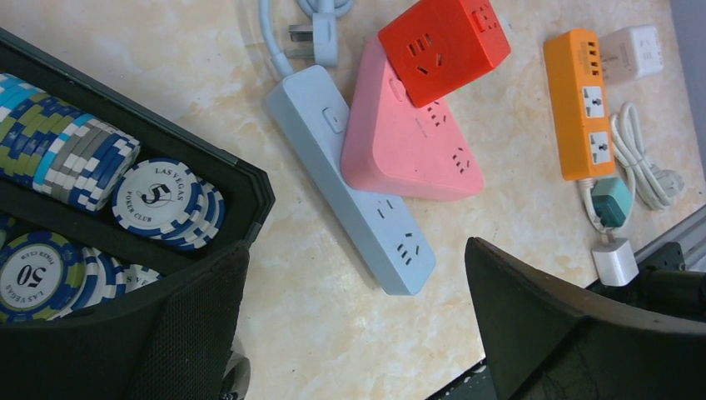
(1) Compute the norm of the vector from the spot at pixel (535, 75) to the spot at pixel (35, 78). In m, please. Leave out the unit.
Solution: 0.417
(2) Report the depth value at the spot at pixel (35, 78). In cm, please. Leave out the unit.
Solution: 15.5
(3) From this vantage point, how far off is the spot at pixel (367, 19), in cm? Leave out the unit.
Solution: 29.6
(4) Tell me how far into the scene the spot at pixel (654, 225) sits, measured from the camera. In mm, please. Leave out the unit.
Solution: 490
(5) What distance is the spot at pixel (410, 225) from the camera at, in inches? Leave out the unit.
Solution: 10.7
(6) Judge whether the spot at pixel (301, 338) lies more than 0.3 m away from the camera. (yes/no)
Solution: No
